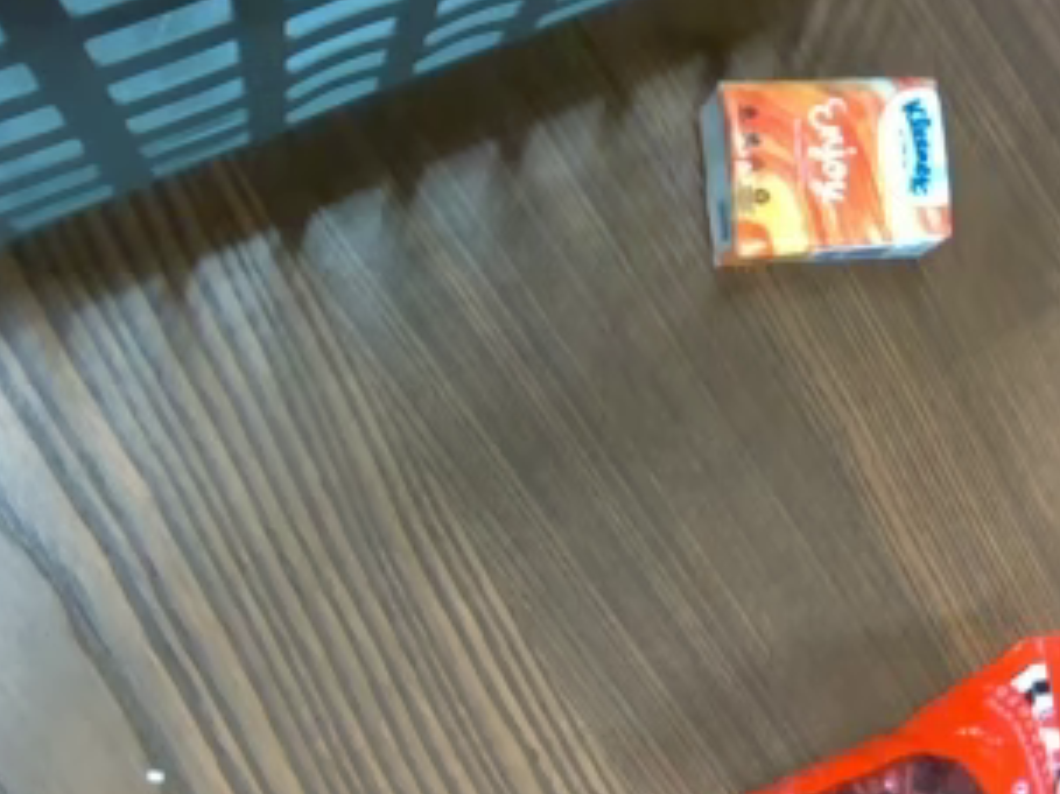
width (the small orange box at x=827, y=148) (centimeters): 5.2
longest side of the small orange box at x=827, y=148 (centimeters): 7.6
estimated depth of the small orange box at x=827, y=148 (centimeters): 34.6
